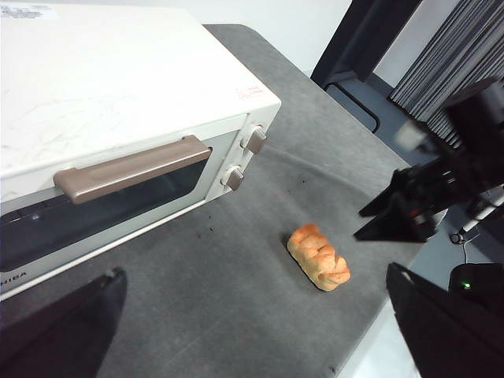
The handle at pixel (90, 183) doesn't move. Which way, right or left, does the bread at pixel (326, 268) need to travel in the image to reach it? Answer: left
if the fingers only open to 2.5 centimeters, is the bread at pixel (326, 268) narrow enough for them? (Y/N) Answer: N
To reach the bread at pixel (326, 268), which is stationary, would the handle at pixel (90, 183) move closer to the camera or farther from the camera? Answer: farther
Image-space vertical direction needed to move the handle at pixel (90, 183) onto the bread at pixel (326, 268): up or down? Answer: down
